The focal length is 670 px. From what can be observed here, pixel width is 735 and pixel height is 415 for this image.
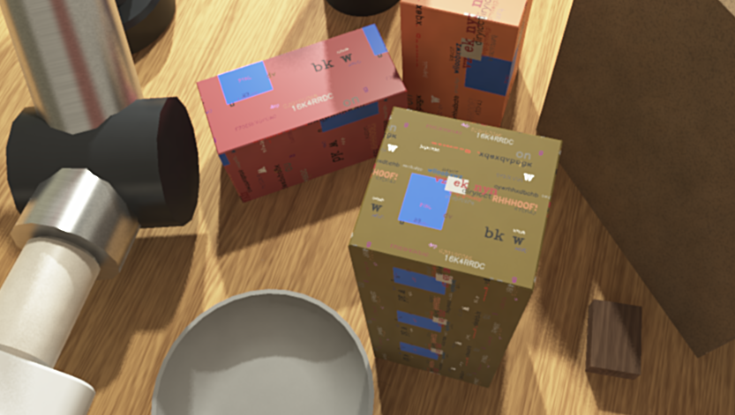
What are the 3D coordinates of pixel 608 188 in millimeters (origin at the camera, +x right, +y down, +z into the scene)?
(163, -13, 456)

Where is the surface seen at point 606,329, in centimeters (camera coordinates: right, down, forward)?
(15.5, 7.9, 43.7)

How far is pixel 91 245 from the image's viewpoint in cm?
40.0

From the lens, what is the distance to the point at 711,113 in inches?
12.88

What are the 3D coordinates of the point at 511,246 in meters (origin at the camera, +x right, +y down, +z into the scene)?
(0.059, 0.016, 0.277)

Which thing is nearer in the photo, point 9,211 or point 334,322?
point 334,322

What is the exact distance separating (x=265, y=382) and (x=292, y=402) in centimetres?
2.3

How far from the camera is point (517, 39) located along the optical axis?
1.437 ft

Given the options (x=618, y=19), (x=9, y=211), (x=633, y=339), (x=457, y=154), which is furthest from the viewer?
(x=9, y=211)

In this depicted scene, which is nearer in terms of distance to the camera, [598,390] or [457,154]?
[457,154]

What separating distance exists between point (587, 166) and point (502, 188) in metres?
0.207

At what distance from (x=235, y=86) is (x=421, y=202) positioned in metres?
0.232

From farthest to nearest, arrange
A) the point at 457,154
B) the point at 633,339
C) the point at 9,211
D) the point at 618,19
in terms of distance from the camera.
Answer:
the point at 9,211 → the point at 633,339 → the point at 618,19 → the point at 457,154

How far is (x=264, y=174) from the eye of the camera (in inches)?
19.23

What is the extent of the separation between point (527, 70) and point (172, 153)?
29.2 cm

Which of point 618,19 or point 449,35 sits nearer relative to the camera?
point 618,19

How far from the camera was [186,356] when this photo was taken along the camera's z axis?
0.444 meters

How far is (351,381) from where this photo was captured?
43.4cm

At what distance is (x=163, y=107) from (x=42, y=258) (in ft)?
0.382

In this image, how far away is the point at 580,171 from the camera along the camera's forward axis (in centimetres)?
48.4

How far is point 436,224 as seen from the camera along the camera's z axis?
0.284 m

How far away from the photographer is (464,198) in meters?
0.288

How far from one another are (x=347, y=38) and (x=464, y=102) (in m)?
0.101
